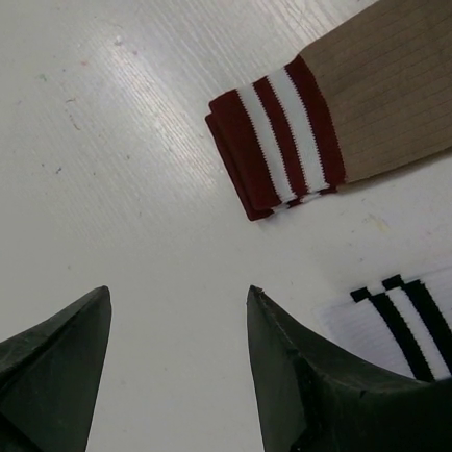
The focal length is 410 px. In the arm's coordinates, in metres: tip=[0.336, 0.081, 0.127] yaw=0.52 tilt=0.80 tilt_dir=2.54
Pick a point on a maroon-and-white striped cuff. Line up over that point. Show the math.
Maroon-and-white striped cuff: at (272, 125)
Where the gripper would land: (262, 248)
Error right in the picture ≈ 0.007 m
Error up in the picture ≈ 0.072 m
Picture right, in the arm's axes = (cos(yaw), sin(yaw)) = (cos(0.52), sin(0.52)) = (0.868, 0.497)
Picture up, in the arm's axes = (-sin(yaw), cos(yaw)) = (-0.497, 0.868)
Move = error right × picture right + error up × picture up = 0.007 × (0.868, 0.497) + 0.072 × (-0.497, 0.868) = (-0.030, 0.066) m
New position = tip + move = (0.336, 0.081) + (-0.030, 0.066) = (0.306, 0.147) m
Length of the move = √((-0.030)² + 0.066²) = 0.072 m
Lined up before the move (within 0.02 m)? 0.072 ≥ 0.02, so no
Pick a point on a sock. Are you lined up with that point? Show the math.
Sock: at (410, 78)
Where the gripper would land: (262, 248)
Error right in the picture ≈ 0.075 m
Error up in the picture ≈ 0.092 m
Picture right, in the arm's axes = (cos(yaw), sin(yaw)) = (cos(0.52), sin(0.52)) = (0.868, 0.497)
Picture up, in the arm's axes = (-sin(yaw), cos(yaw)) = (-0.497, 0.868)
Move = error right × picture right + error up × picture up = 0.075 × (0.868, 0.497) + 0.092 × (-0.497, 0.868) = (0.019, 0.117) m
New position = tip + move = (0.336, 0.081) + (0.019, 0.117) = (0.355, 0.198) m
Length of the move = √(0.019² + 0.117²) = 0.119 m
Lined up (within 0.02 m)? 0.119 ≥ 0.02, so no
